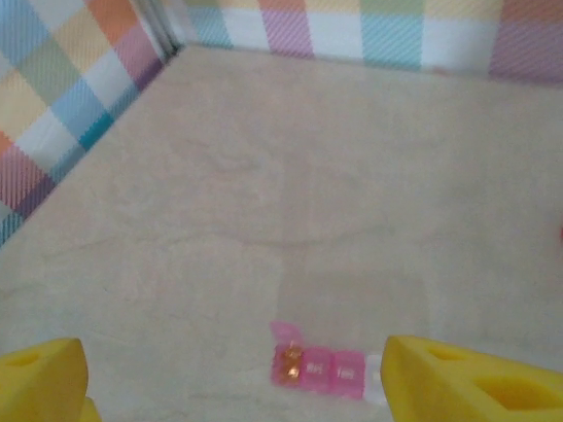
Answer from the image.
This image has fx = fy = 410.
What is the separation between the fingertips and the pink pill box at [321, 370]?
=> 31.7 cm
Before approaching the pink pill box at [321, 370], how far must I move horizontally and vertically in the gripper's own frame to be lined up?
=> right 8.4 cm, down 23.0 cm
